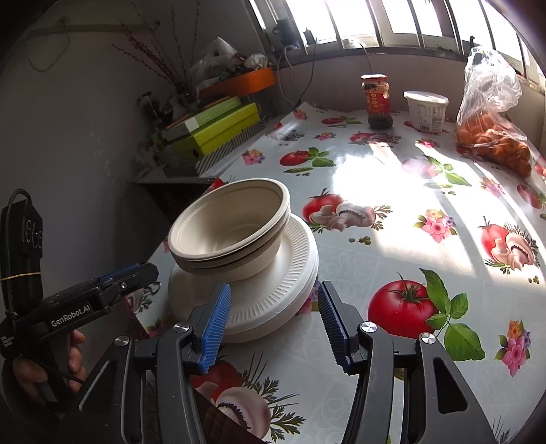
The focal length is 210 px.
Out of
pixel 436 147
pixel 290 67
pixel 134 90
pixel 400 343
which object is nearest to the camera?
pixel 400 343

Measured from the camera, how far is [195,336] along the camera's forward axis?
72 millimetres

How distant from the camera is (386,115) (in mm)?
395

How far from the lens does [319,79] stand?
23.18 inches

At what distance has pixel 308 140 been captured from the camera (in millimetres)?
469

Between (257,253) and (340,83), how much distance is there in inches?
27.73

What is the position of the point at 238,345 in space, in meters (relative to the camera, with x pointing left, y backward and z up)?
(0.033, -0.180, -0.109)

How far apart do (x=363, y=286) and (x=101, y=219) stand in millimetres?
1119

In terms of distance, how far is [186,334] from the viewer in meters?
0.07

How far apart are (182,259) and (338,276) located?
0.488 ft

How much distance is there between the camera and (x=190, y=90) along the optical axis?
74.9 cm

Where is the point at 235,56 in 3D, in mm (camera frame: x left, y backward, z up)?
(143, -590, 675)

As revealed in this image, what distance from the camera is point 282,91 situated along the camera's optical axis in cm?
69.0

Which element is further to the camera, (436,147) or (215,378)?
(436,147)

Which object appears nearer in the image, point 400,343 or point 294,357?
point 400,343

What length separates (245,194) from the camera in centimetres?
25.4

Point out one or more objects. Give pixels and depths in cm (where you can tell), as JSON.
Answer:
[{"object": "red-labelled glass jar", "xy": [377, 100]}, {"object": "white plastic tub", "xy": [426, 109], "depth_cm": 31.8}]

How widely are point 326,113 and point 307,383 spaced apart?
72.7 cm
